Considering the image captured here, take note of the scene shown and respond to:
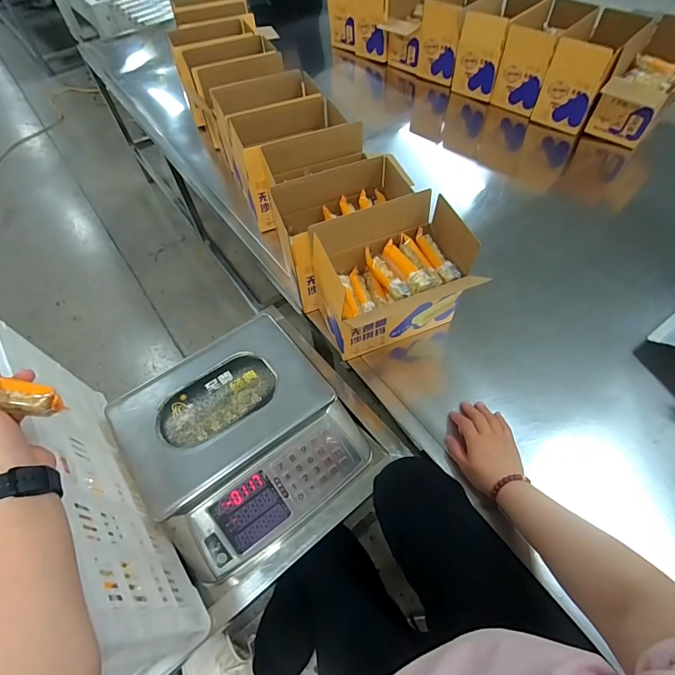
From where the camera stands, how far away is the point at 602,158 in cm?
104.6

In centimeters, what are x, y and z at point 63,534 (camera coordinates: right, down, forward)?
(-23.1, 16.7, 31.9)

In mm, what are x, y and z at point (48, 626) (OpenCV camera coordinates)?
(-206, 207, 268)

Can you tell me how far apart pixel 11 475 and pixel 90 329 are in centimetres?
141.1

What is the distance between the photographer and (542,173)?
114.8cm

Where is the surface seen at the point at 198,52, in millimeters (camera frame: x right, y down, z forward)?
(-358, -730, 1016)

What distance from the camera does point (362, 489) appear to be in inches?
23.62

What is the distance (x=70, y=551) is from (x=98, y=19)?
2.371 metres

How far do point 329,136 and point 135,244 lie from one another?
4.346ft

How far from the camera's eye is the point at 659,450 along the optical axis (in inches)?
22.33

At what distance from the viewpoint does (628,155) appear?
1031 millimetres

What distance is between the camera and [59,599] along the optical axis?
0.935 feet

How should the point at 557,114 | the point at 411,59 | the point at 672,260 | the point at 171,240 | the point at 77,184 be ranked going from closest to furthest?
the point at 672,260 → the point at 557,114 → the point at 411,59 → the point at 171,240 → the point at 77,184

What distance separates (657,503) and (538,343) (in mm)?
289

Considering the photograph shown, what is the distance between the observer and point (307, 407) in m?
0.622

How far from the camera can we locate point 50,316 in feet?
5.028

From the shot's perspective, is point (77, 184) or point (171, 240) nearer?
point (171, 240)

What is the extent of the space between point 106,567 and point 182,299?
4.218 feet

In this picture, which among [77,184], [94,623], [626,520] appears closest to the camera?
[94,623]

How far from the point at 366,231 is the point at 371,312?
14.2cm

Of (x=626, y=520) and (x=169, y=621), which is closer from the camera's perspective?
(x=169, y=621)

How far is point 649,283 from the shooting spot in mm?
729

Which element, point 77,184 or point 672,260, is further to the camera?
point 77,184
